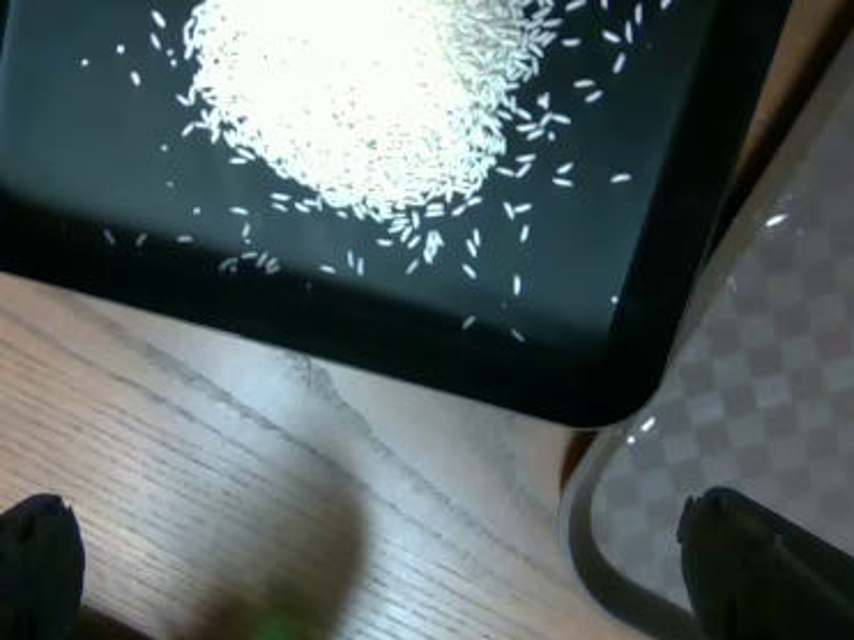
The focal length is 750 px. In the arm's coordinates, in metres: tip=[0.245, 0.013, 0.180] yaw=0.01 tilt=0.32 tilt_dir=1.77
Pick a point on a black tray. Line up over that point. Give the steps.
Black tray: at (42, 164)
Spot straight below the gripper: (402, 285)
Error right in the picture ≈ -0.140 m
Error up in the picture ≈ 0.043 m
Picture right, in the arm's axes = (cos(yaw), sin(yaw)) = (cos(0.01), sin(0.01)) = (1.000, 0.010)
Picture up, in the arm's axes = (-sin(yaw), cos(yaw)) = (-0.010, 1.000)
Move = error right × picture right + error up × picture up = -0.140 × (1.000, 0.010) + 0.043 × (-0.010, 1.000) = (-0.140, 0.042) m
New position = tip + move = (0.245, 0.013) + (-0.140, 0.042) = (0.105, 0.055) m
Length of the move = √((-0.140)² + 0.042²) = 0.146 m
Lined up to begin with (within 0.02 m)? 0.146 ≥ 0.02, so no
